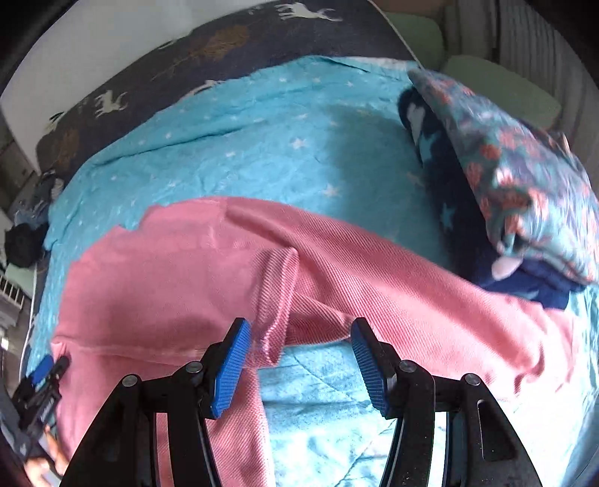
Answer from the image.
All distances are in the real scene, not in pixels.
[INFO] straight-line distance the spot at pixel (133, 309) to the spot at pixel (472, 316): 27.2 centimeters
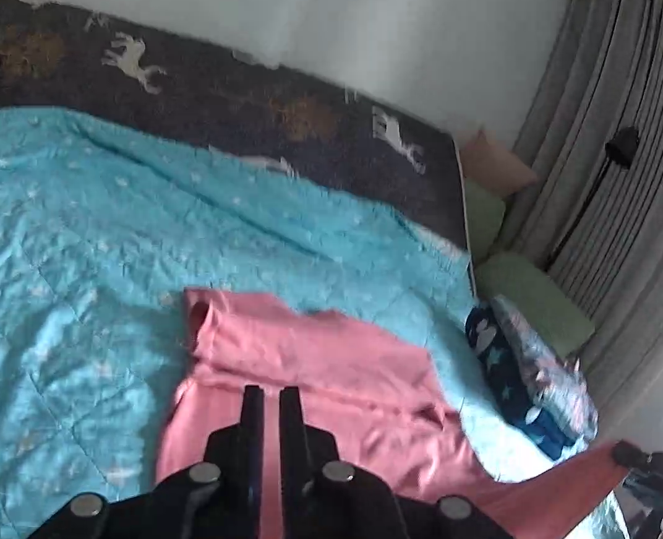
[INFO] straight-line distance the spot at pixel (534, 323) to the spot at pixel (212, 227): 107.7 centimeters
